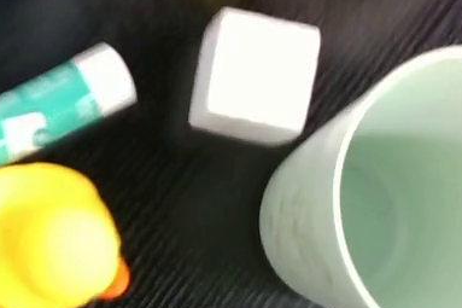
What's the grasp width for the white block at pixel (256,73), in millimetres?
37 millimetres
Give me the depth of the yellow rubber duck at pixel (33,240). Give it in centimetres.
Estimated at 20.4 centimetres.
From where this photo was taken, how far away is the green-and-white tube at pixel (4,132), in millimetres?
About 226 millimetres.
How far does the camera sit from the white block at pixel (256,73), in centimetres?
Estimated at 23.0 centimetres.
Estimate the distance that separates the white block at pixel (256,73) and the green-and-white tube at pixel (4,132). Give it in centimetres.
The distance is about 8.0 centimetres.
